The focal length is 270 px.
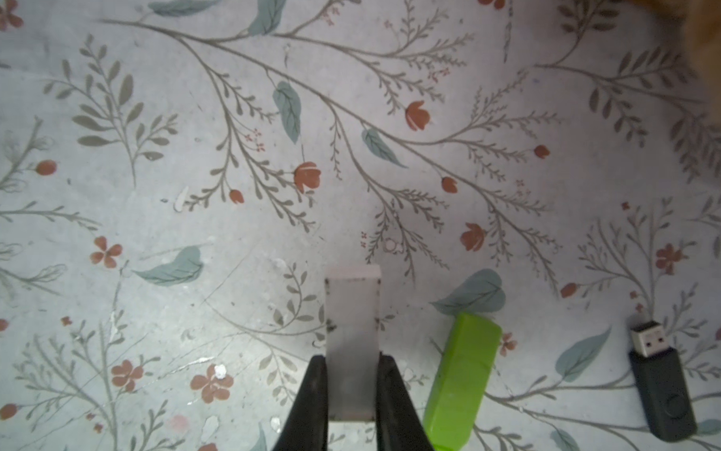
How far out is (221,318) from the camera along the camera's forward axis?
113 mm

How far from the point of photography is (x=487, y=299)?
0.12 m

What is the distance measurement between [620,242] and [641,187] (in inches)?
1.00

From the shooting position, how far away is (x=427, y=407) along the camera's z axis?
0.403 ft

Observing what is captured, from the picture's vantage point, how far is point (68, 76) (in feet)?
0.33

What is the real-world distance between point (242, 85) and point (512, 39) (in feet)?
0.39

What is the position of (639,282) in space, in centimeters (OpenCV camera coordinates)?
(13.2, 2.5, 13.1)

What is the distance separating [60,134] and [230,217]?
73 millimetres

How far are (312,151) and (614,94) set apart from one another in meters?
0.14

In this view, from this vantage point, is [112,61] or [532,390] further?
[532,390]

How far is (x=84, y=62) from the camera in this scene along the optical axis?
0.10 metres

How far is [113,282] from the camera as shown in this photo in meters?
0.11

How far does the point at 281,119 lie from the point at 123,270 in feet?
0.29

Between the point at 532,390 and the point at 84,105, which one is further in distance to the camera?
the point at 532,390

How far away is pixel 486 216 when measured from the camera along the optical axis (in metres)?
0.12

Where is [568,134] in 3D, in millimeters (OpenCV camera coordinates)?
(94, -38, 122)

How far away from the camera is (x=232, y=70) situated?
0.11m

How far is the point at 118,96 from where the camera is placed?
103 mm

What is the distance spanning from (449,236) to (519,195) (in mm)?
36

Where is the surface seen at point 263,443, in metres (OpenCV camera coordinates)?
(-0.044, 0.091, 0.119)
